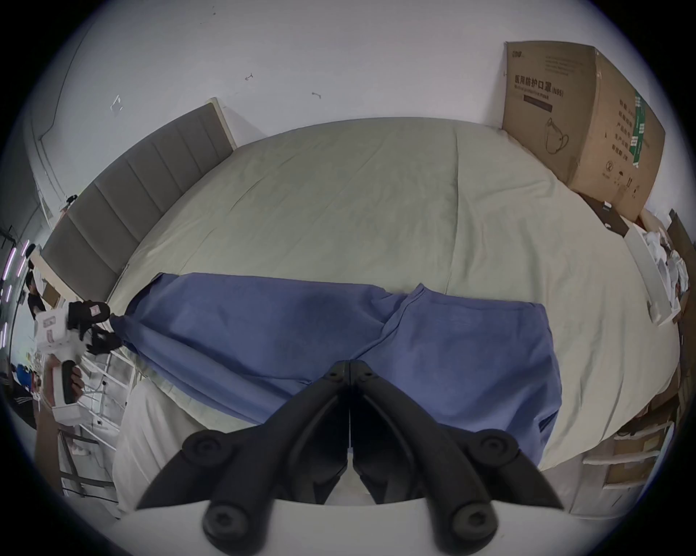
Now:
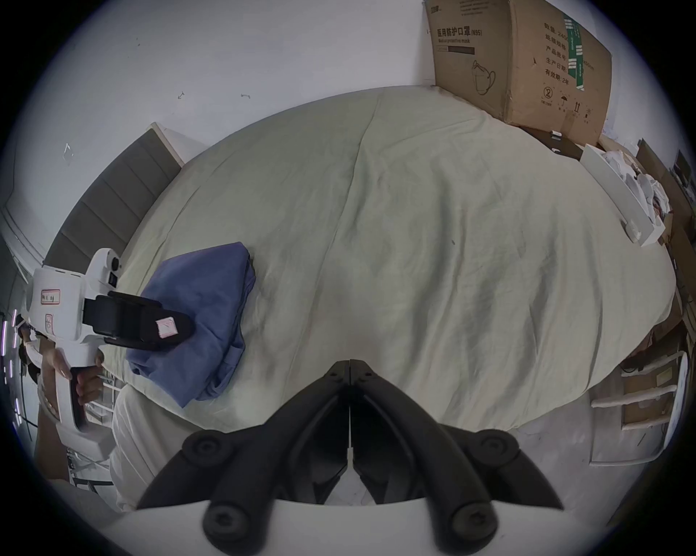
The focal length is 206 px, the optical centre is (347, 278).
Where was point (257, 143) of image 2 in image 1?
[331, 148]
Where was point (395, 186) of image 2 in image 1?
[495, 245]
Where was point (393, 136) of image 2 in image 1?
[483, 185]
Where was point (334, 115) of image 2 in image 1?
[414, 141]
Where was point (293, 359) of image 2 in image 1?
hidden
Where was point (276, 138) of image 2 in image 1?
[354, 149]
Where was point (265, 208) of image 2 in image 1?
[360, 230]
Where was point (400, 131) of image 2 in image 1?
[487, 180]
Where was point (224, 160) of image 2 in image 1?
[291, 156]
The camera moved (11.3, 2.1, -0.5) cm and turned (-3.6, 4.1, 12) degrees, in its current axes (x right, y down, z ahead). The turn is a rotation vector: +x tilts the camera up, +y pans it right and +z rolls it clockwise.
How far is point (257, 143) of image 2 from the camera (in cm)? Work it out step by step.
Match in image 1: (331, 148)
Lens distortion: too large to triangulate
Depth ≈ 52.6 cm
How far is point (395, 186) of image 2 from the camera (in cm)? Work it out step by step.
Match in image 1: (495, 245)
Lens distortion: too large to triangulate
Depth ≈ 25.9 cm
